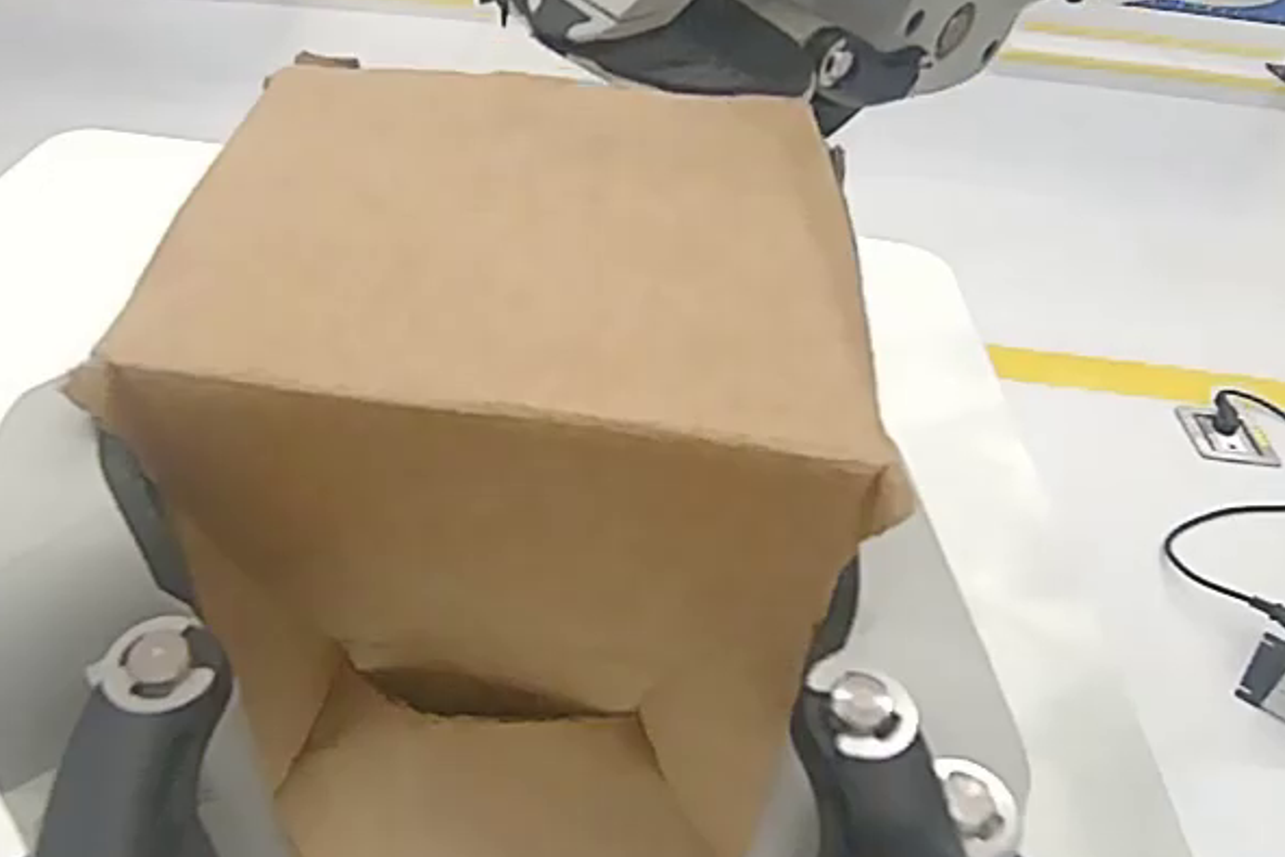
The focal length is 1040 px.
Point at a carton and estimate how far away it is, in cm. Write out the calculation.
Location: (513, 267)
Edge pixels: (129, 445), (881, 531)
Size in pixels = sqrt((881 - 129)^2 + (531 - 445)^2) = 757 px
True size: about 7.8 cm
Distance from the camera = focal length * true size / size in pixels = 1040 * 7.8 / 757 = 10.7 cm
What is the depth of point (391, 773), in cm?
13.4
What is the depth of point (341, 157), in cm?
12.9
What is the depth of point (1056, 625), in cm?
41.9
